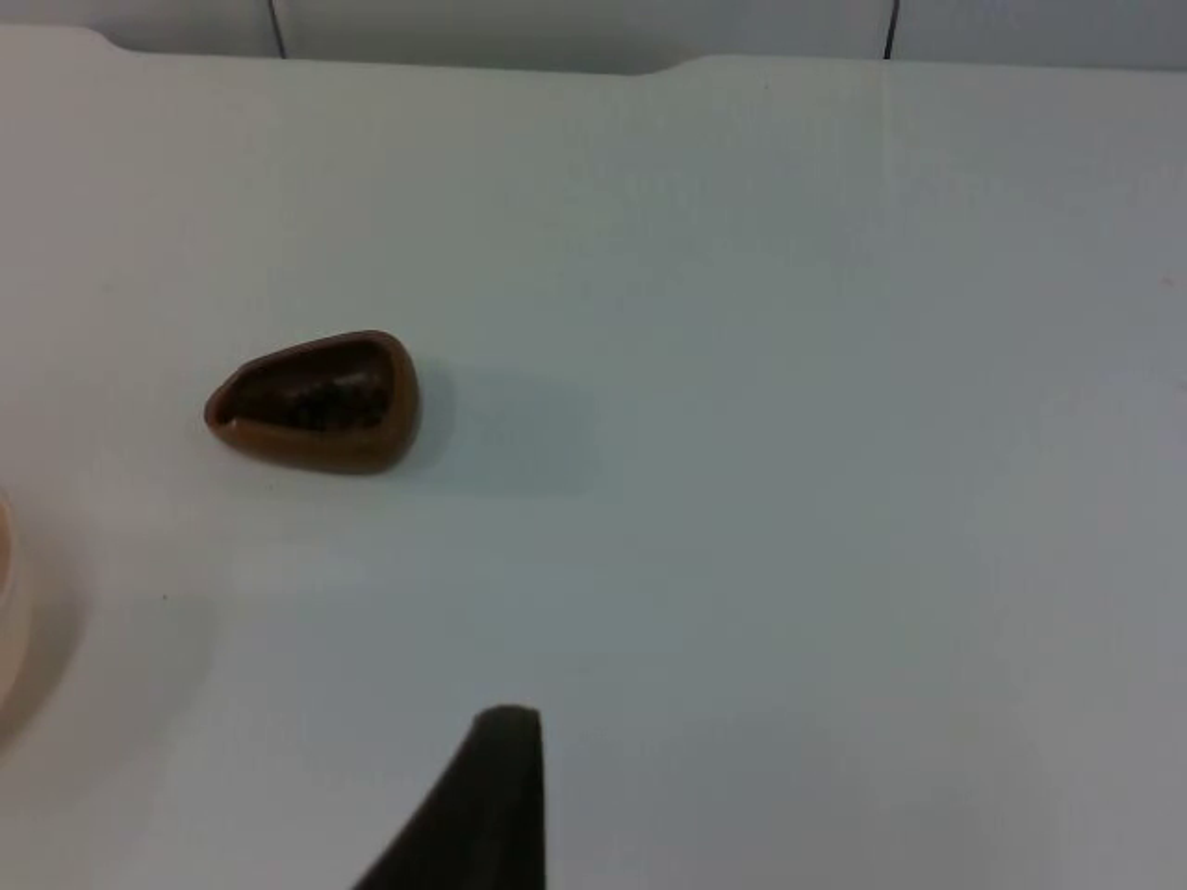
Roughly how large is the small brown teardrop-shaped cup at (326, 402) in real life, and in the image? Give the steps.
True size ~ 9.3 cm
Endpoints: (208, 402), (418, 402)
Size in the image = 418 - 208 = 210 px
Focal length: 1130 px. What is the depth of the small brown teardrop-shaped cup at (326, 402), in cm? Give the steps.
Distance = focal length * true size / size in the image = 1130 * 9.3 / 210 = 50.0 cm
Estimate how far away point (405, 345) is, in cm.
56.0
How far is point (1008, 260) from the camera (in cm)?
58.8
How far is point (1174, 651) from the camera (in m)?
0.436
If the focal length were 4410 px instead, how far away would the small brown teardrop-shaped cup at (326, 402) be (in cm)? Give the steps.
Distance = focal length * true size / size in the image = 4410 * 9.3 / 210 = 195.3 cm
